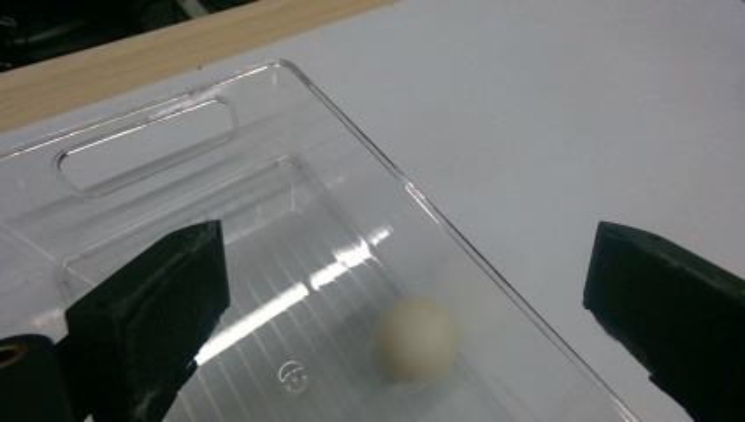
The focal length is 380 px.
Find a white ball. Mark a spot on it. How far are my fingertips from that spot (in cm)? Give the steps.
Where the fingertips would meet: at (405, 236), depth ≈ 11.4 cm
White ball: at (415, 331), depth ≈ 21.0 cm
Forward = object depth − fingertip depth = 21.0 − 11.4 = 9.6 cm
Right of the fingertips ≈ 1.4 cm
Down from the fingertips ≈ 5.9 cm
Distance = √(forward² + right² + down²) = √(9.6² + 1.4² + 5.9²) = 11.4 cm
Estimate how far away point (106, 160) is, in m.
0.252
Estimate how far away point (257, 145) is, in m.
0.272
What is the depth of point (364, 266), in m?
0.232
